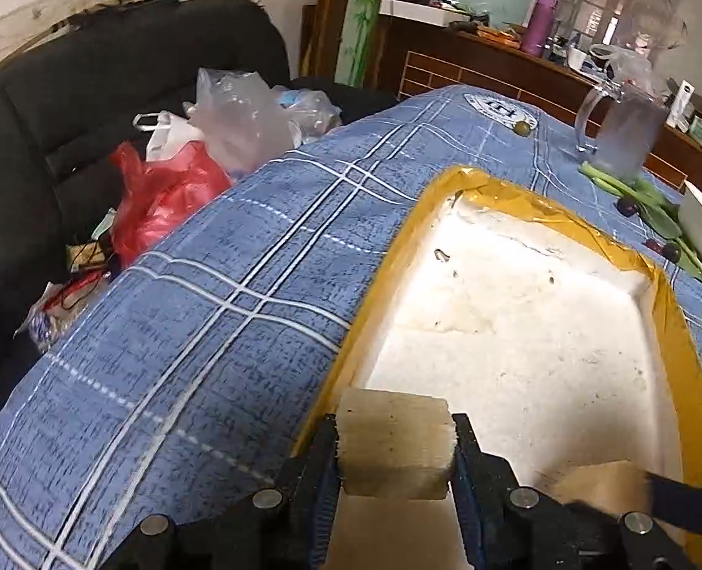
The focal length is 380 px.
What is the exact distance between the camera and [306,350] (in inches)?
6.77

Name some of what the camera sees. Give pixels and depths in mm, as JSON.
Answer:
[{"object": "white tray", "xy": [522, 335], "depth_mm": 206}, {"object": "pale block", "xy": [395, 444], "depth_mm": 94}]

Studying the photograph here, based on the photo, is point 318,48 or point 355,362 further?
point 318,48

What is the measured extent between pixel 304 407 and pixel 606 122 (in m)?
0.509

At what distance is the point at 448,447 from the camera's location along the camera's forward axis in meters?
0.094

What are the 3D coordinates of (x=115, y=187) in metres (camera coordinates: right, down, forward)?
(-0.479, -0.207, 0.656)

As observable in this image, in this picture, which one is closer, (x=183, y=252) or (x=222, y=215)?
(x=183, y=252)

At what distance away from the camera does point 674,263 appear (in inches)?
12.29

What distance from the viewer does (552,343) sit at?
0.204 m

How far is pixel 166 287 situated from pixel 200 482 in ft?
0.343

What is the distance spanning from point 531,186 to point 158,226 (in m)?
0.490

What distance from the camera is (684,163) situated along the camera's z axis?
2.571ft

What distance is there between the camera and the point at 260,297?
194 mm

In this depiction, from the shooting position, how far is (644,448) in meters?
0.154

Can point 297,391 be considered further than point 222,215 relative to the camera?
No

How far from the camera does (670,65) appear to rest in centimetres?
77.5

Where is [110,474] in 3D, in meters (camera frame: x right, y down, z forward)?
(-0.093, 0.067, 0.110)

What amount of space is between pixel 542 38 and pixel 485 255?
1.038 metres
